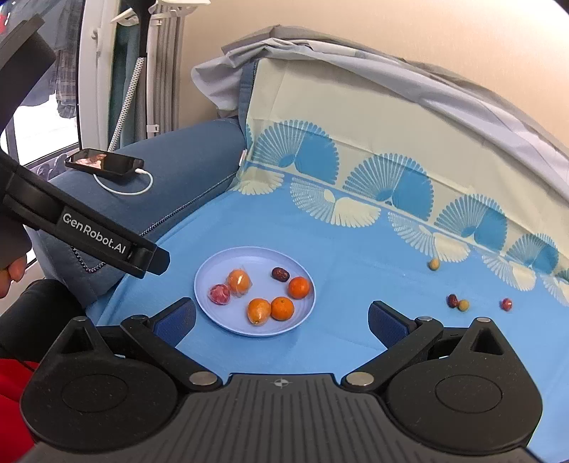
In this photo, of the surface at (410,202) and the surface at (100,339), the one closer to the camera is the surface at (100,339).
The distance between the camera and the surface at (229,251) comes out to 19.5 in.
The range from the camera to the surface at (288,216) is 26.9 in.
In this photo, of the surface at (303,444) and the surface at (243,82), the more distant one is the surface at (243,82).
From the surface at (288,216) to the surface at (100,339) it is 24.8 in.
